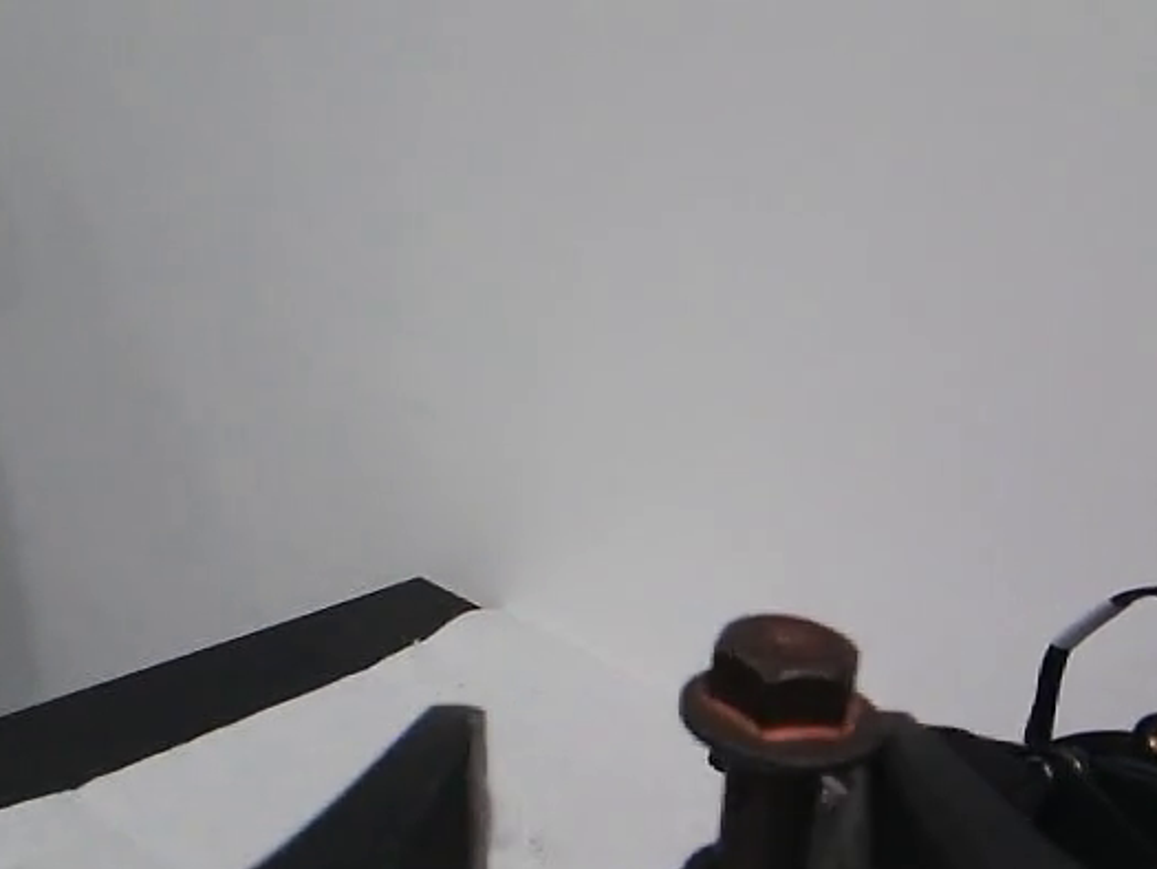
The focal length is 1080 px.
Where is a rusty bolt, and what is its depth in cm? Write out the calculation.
Location: (783, 671)
Edge pixels: (713, 657), (854, 693)
Apparent span = sqrt((854 - 713)^2 + (693 - 657)^2) = 146 px
Actual span: about 1.4 cm
Depth = focal length * actual span / apparent span = 1080 * 1.4 / 146 = 10.4 cm
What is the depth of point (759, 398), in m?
0.687
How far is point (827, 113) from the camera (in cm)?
61.9
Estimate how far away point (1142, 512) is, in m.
0.590
